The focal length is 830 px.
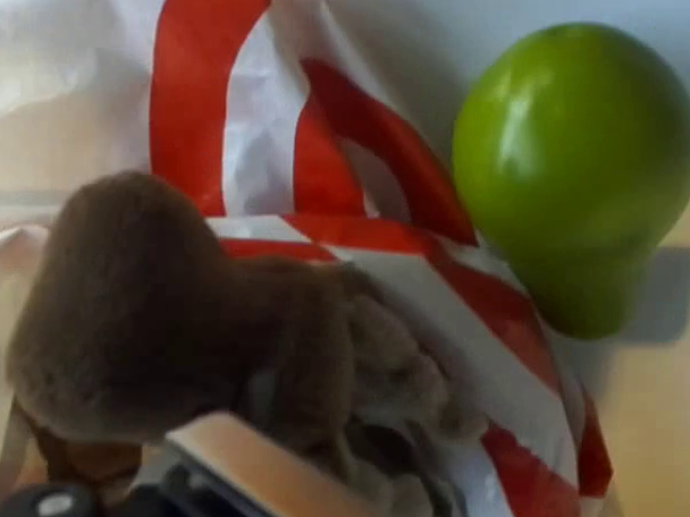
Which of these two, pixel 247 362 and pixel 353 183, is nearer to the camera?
pixel 247 362

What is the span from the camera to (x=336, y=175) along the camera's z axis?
22.2 cm

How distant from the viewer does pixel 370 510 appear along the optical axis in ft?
0.309

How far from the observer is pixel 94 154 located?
23.1 centimetres

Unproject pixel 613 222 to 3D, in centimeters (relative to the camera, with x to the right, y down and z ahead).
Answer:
(7.1, -0.9, 22.1)

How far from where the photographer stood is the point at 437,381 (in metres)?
0.206

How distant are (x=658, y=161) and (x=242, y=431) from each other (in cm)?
14.6

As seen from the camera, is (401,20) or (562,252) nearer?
(562,252)

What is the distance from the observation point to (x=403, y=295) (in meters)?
0.201

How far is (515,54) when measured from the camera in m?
0.216

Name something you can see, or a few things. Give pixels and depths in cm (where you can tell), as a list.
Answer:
- brown moose toy (133, 321)
- pear (581, 154): 21.1 cm

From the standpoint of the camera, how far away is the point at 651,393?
11.32 inches

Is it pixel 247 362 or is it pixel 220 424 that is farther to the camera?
pixel 247 362

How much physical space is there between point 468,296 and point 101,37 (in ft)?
0.391

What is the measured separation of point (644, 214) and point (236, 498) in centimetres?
15.6

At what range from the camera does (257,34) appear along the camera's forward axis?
217mm

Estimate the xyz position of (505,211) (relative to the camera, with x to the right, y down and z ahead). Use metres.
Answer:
(0.043, -0.012, 0.221)

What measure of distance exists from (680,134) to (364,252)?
0.090m
